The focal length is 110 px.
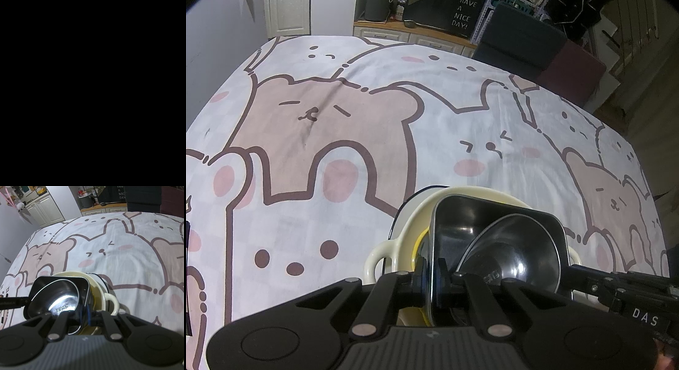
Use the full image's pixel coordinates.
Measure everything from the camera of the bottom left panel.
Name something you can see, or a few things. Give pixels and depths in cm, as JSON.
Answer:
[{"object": "round metal bowl", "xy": [59, 298], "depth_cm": 18.4}]

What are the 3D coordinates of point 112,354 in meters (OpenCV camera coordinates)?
(0.011, 0.038, 0.042)

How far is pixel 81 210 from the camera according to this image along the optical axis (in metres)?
1.864

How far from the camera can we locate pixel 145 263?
11.00 inches

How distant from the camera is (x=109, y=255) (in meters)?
0.333

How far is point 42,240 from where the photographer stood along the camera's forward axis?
21.27 inches

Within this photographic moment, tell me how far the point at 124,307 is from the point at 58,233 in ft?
1.611

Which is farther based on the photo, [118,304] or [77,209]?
[77,209]

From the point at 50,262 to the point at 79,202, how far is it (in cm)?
202.7

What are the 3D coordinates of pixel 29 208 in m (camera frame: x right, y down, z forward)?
(-1.505, -1.752, 1.834)

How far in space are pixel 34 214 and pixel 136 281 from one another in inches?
112.20

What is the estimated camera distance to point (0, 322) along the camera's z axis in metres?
0.320

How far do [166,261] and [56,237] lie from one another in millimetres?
506

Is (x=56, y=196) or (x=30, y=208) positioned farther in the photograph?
(x=30, y=208)

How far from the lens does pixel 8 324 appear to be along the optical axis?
0.304 meters

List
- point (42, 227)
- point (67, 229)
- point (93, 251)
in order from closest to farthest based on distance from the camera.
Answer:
point (93, 251) → point (67, 229) → point (42, 227)

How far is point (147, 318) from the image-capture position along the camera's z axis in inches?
8.13

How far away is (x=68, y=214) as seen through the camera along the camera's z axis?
6.530ft
